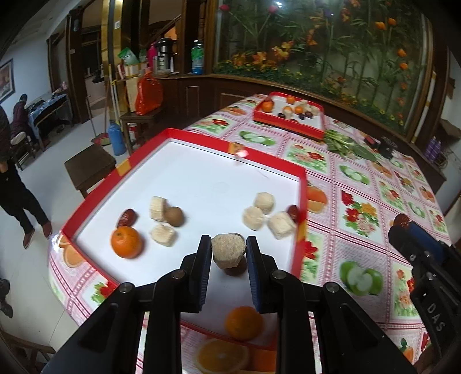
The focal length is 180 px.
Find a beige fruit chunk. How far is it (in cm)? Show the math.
Position in the image: (228, 249)
Edges: (227, 233), (230, 268)
Span in the image = √((230 − 227)² + (268 − 233)²) = 35 px
Real span ≈ 2.5 cm
Depth = focal length × real span ÷ span in the image = 180 × 2.5 ÷ 35 = 12.9 cm
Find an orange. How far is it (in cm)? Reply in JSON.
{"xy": [127, 242], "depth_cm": 13.8}
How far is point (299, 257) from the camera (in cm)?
15.6
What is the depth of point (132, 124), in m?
1.352
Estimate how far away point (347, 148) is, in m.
0.390
